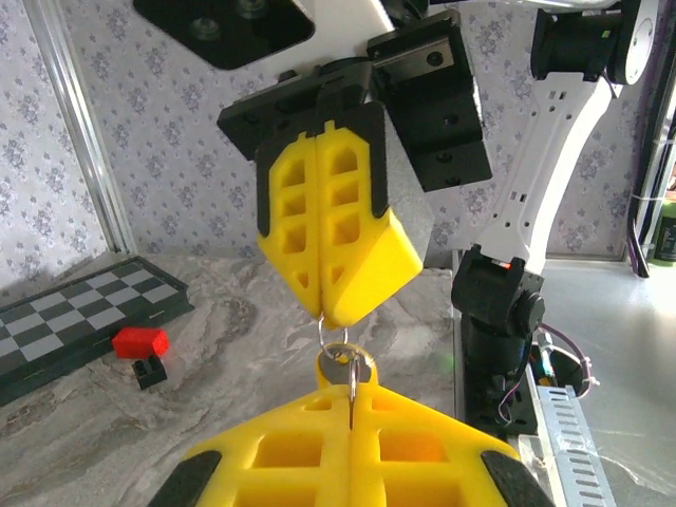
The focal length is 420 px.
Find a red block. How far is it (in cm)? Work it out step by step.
Pixel: (134, 342)
Opposite edges: (112, 342), (167, 345)
Span in pixels = √((167 - 112)² + (345 - 342)²) = 55 px
Actual span ≈ 7.0 cm
Depth = focal length · actual span / span in pixels = 420 · 7.0 / 55 = 53.5 cm
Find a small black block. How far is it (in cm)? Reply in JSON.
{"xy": [149, 370], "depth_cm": 50.3}
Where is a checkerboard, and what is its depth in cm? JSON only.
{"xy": [78, 316], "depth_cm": 57.9}
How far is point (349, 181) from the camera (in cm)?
13.4
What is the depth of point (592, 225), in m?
0.713
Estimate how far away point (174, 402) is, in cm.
47.8
